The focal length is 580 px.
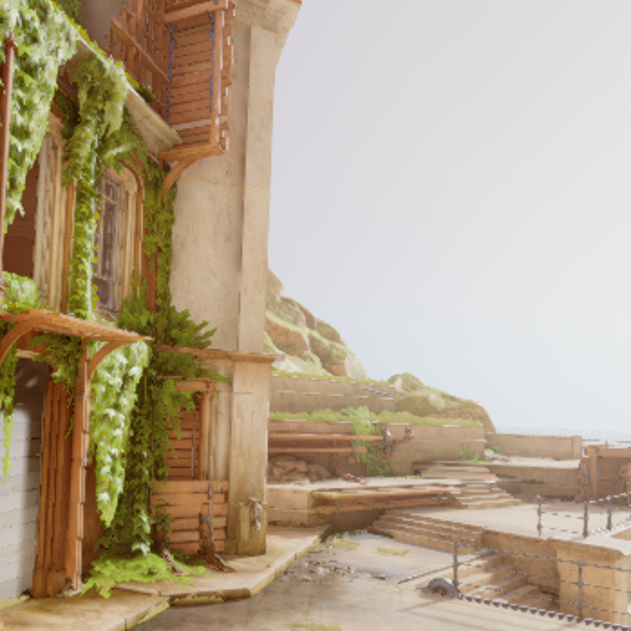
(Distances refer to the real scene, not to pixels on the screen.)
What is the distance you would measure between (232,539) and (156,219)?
283 inches

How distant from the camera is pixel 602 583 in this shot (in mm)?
13557

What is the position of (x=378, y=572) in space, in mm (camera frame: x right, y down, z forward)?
(1349, 5671, 12478)

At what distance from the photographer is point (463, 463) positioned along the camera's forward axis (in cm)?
2252

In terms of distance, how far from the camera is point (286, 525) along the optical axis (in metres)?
15.8

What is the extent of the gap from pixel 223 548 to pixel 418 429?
476 inches

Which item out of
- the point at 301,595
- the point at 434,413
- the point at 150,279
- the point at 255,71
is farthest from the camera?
the point at 434,413

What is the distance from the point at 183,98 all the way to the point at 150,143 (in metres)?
1.41

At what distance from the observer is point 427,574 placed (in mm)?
12778

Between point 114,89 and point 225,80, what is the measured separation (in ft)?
10.3

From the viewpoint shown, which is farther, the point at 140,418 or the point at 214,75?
the point at 214,75

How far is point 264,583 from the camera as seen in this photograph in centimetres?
1060

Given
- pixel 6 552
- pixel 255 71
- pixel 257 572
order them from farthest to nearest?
pixel 255 71 → pixel 257 572 → pixel 6 552

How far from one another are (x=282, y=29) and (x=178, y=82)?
3855 millimetres

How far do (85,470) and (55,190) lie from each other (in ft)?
16.7

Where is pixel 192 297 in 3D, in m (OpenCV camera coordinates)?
(-2.80, -0.37, 12.80)

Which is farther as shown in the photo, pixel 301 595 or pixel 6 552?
pixel 301 595

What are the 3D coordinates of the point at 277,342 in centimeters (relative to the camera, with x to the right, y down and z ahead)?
(-216, 155, 3068)

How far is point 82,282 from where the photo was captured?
9666mm

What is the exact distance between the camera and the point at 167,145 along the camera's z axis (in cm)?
1258

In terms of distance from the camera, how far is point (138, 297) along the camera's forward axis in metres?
11.7

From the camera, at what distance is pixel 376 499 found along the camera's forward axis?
695 inches
